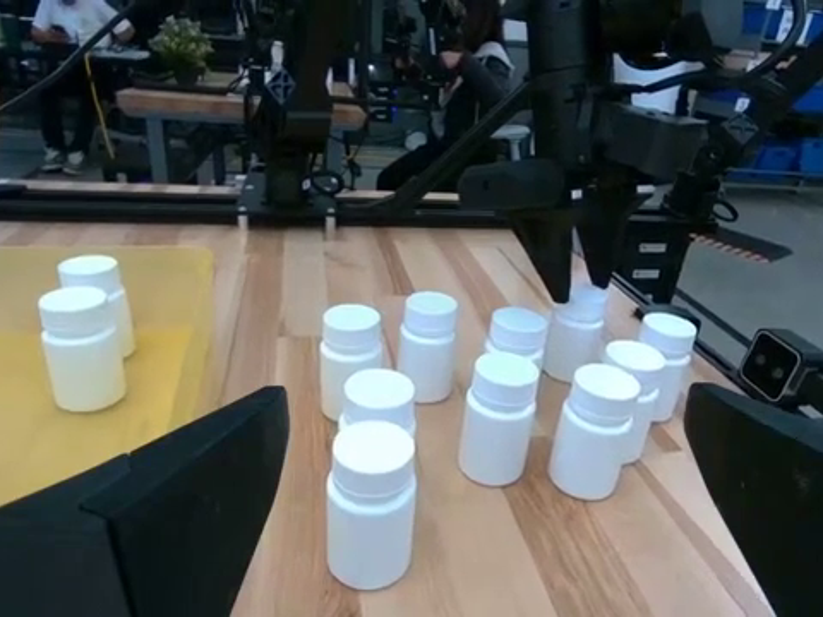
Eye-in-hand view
The gripper won't move. Which way, right or left in this image, does the bottle located at (372,479) have to travel to get in line with it?
A) left
B) right

B) right

So the gripper's too far from the bottle located at (372,479) — which way should it move in the image, up or down?
A) up
B) down

B) down

